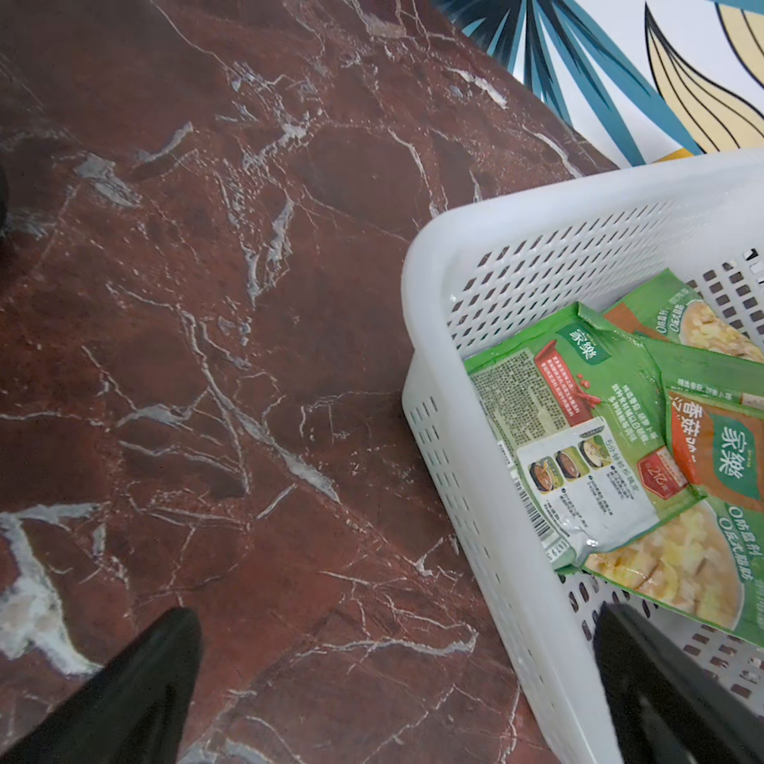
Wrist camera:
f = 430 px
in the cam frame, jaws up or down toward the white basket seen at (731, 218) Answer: up
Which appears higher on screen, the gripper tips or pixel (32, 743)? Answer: The gripper tips.
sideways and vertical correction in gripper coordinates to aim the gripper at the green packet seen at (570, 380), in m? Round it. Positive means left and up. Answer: -0.10, -0.03
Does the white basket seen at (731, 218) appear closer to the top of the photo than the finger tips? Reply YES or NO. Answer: YES.
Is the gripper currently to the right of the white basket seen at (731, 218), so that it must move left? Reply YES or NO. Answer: NO.
